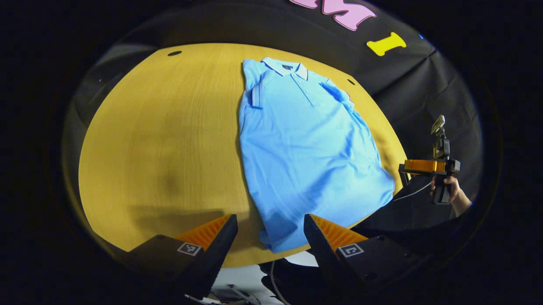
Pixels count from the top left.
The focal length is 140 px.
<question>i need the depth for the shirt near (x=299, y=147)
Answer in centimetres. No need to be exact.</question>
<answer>23 centimetres</answer>
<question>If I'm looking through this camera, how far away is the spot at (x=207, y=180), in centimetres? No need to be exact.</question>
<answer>16 centimetres</answer>
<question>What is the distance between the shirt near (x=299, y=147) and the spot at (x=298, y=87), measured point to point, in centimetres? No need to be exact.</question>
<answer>22 centimetres</answer>
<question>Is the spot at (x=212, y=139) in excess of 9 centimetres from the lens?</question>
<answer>yep</answer>
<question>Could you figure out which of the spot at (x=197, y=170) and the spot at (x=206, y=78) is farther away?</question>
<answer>the spot at (x=206, y=78)</answer>
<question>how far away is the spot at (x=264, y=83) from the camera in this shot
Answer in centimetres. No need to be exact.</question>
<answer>27 centimetres</answer>
